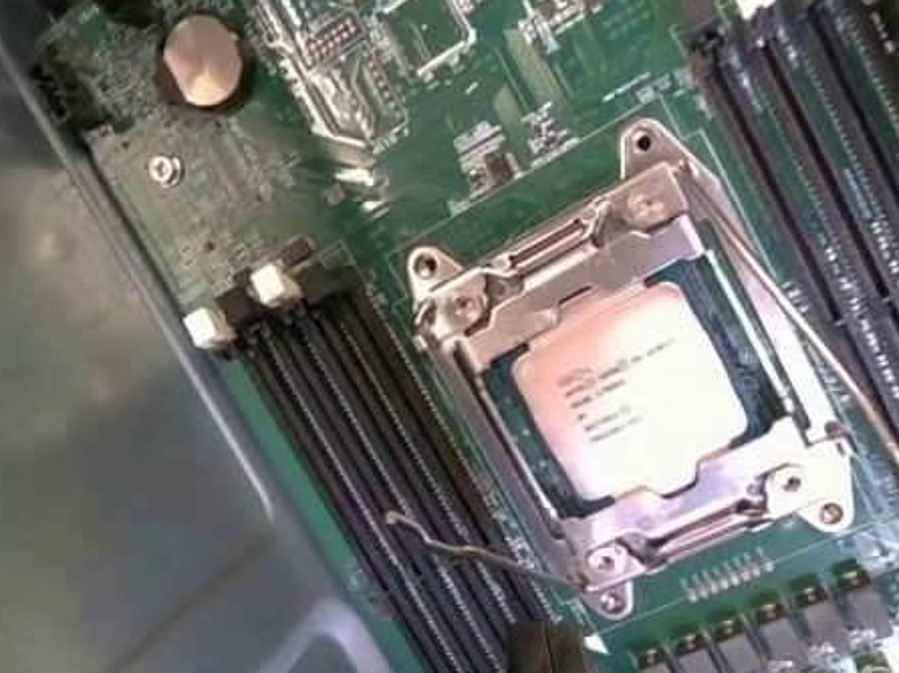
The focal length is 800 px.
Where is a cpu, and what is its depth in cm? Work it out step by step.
Position in the image: (633, 391)
Opposite edges: (581, 309), (684, 487)
Apparent size = sqrt((684 - 581)^2 + (487 - 309)^2) = 206 px
Real size ≈ 4.7 cm
Distance from the camera = focal length * real size / apparent size = 800 * 4.7 / 206 = 18.3 cm
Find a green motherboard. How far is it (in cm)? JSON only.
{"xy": [506, 31], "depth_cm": 17.2}
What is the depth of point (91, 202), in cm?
19.5
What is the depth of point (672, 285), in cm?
17.0
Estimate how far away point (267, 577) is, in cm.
19.0
